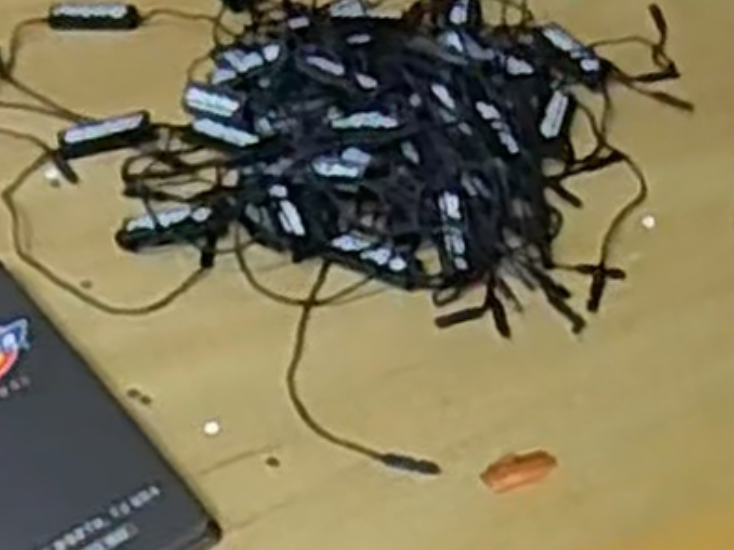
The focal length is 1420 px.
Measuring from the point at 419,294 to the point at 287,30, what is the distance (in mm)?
111

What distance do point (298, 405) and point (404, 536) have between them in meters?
0.047

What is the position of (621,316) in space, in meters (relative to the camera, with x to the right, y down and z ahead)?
(0.069, 0.011, 0.382)

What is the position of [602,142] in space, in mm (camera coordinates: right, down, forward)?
(72, -40, 429)

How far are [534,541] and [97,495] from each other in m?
0.104

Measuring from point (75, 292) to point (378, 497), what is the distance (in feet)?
0.349

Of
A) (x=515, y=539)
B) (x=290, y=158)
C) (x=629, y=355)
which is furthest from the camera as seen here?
(x=290, y=158)

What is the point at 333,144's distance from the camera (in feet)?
1.360

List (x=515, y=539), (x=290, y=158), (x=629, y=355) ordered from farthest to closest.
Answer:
(x=290, y=158), (x=629, y=355), (x=515, y=539)

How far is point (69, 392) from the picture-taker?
1.206 ft

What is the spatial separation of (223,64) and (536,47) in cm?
9.8

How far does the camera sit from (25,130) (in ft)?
1.441

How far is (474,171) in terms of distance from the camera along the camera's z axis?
0.404 metres

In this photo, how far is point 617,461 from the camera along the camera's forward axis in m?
0.349

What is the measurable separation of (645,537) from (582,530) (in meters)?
0.015

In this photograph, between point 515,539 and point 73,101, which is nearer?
point 515,539

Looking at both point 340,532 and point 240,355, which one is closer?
point 340,532

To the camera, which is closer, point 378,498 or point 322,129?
point 378,498

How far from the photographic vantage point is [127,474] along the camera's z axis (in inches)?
13.67

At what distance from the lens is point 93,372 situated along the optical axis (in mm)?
373

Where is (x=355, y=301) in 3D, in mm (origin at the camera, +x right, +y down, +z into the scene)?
(-3, 7, 387)

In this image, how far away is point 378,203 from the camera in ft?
1.310

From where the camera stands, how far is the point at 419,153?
16.11 inches
